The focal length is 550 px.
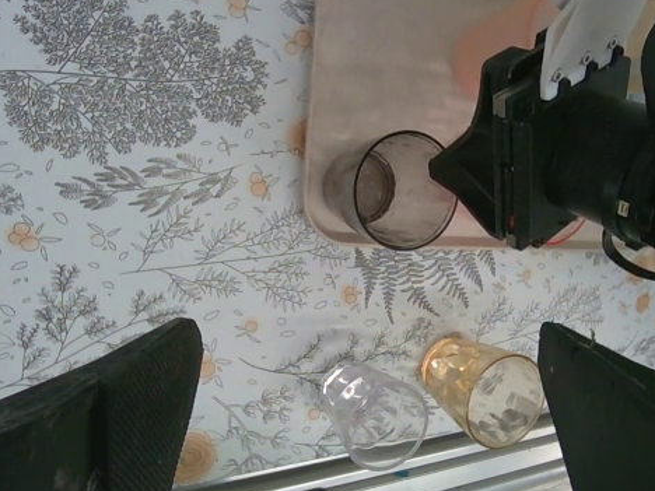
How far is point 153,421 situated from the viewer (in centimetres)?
11.8

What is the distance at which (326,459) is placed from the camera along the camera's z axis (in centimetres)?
43.4

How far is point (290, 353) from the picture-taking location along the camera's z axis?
1.342 ft

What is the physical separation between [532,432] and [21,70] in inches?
19.84

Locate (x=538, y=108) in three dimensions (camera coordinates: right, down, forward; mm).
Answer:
(91, -59, 233)

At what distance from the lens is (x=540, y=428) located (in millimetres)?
517

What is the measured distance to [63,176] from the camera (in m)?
0.340

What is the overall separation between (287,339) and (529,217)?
0.210 meters

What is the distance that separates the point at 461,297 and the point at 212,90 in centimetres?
25.6

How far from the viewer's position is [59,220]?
34.2cm

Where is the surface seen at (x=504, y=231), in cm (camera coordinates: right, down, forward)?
(9.5, -0.7, 28.8)

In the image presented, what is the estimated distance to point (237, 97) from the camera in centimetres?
37.1

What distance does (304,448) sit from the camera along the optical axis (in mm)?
425

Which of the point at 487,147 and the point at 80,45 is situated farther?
the point at 80,45

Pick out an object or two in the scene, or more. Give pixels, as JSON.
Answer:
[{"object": "clear glass", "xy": [375, 413]}, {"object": "amber glass", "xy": [487, 389]}]

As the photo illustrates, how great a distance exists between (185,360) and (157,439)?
0.023m

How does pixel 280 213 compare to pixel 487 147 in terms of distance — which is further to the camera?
pixel 280 213

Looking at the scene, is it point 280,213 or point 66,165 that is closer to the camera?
point 66,165
